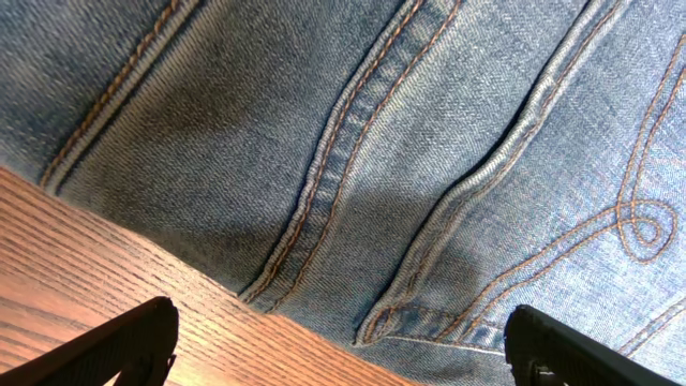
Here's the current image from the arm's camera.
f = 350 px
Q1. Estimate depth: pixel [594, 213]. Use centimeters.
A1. 13.7 centimeters

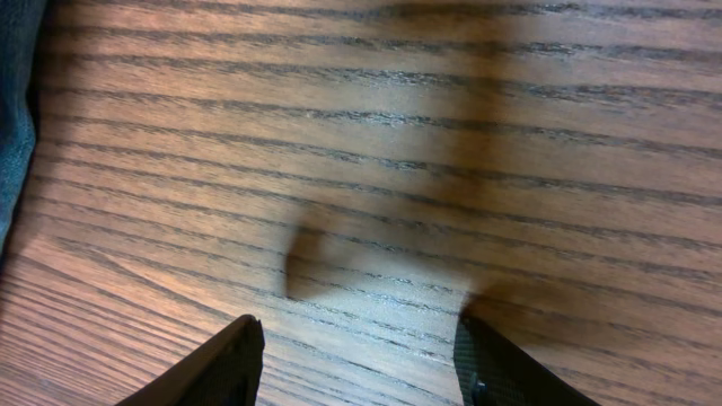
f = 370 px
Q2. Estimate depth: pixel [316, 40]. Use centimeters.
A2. 8.1 centimeters

